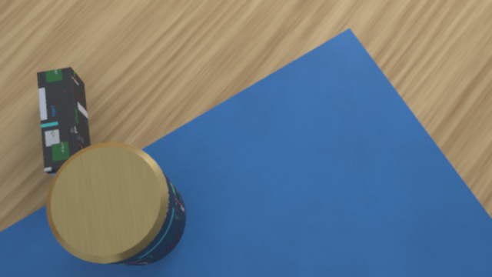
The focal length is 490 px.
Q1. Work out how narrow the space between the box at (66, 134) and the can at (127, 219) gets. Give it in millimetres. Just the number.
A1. 19

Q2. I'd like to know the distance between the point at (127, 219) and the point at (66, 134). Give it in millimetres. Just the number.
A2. 125

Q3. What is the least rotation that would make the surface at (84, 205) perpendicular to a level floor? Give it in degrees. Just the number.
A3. 90

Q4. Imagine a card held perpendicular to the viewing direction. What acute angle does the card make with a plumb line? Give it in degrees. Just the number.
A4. 75

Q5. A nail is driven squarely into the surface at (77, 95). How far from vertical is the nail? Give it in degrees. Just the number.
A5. 89

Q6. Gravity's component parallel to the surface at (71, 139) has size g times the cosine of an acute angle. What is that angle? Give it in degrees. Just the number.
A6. 90

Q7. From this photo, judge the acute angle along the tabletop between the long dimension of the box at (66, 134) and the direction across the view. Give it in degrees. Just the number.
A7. 80

